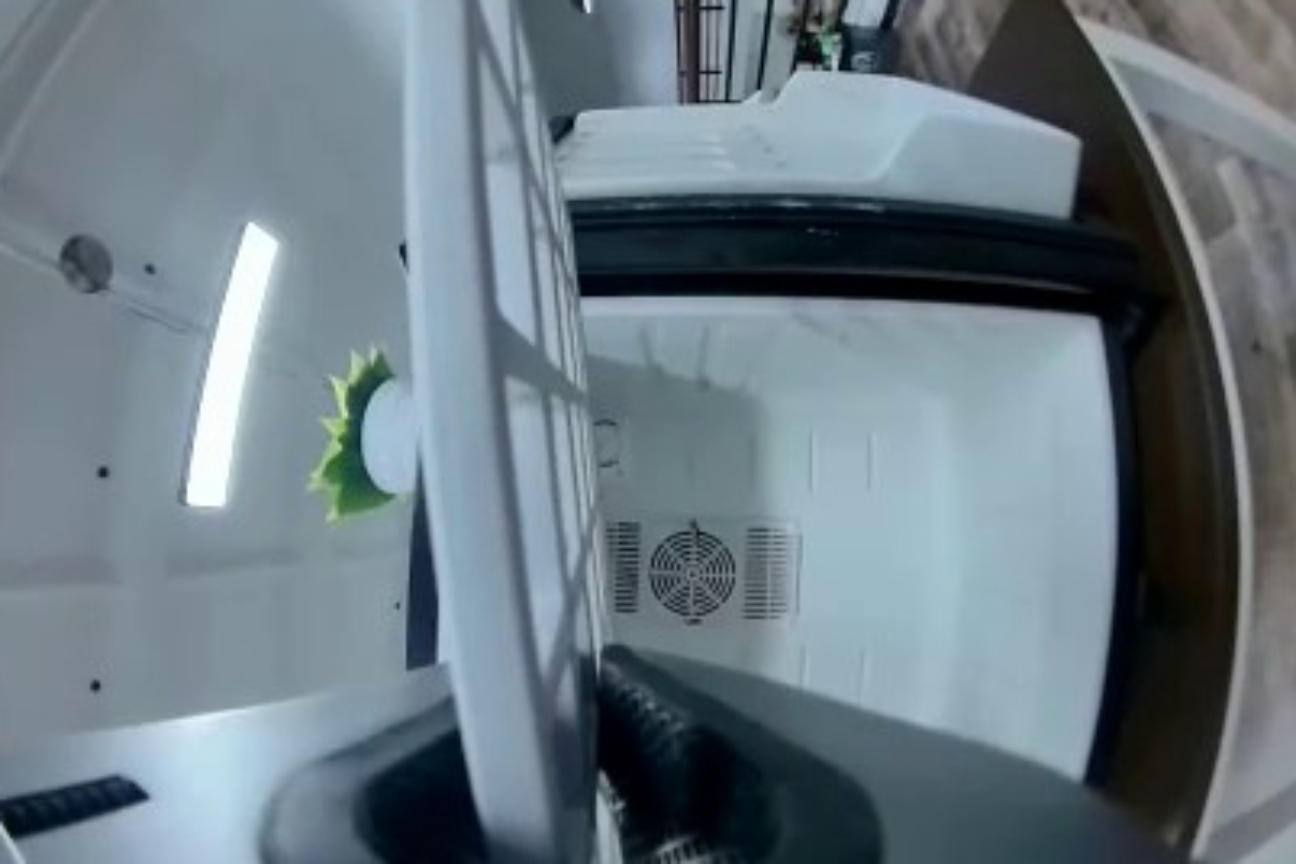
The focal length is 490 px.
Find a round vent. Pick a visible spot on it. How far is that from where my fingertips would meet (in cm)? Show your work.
Where the fingertips would meet: pixel (552, 641), depth: about 10.7 cm
Round vent: pixel (691, 572), depth: about 43.9 cm
Forward = object depth - fingertip depth = 43.9 - 10.7 = 33.2 cm
Right of the fingertips: about 10.9 cm
Down from the fingertips: about 9.7 cm
Total distance = sqrt(forward^2 + right^2 + down^2) = sqrt(33.2^2 + 10.9^2 + 9.7^2) = 36.3 cm
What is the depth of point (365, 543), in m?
3.90
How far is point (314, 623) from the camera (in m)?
3.23
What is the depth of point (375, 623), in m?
4.00
